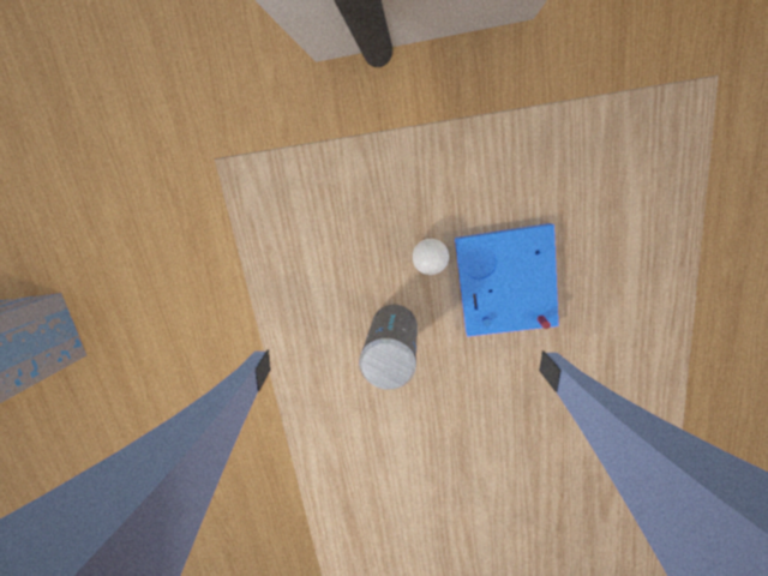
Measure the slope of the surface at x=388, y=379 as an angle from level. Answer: 0 deg.
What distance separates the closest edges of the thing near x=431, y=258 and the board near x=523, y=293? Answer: 1.2 cm.
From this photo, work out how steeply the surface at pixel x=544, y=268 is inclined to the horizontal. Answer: 0 deg.
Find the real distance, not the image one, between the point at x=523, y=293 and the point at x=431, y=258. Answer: 13.7 cm.
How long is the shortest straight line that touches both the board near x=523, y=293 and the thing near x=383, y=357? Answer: 6.6 cm.
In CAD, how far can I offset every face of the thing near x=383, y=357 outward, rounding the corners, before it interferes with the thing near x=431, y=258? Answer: 6.1 cm.
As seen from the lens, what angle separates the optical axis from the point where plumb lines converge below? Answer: 18 deg.
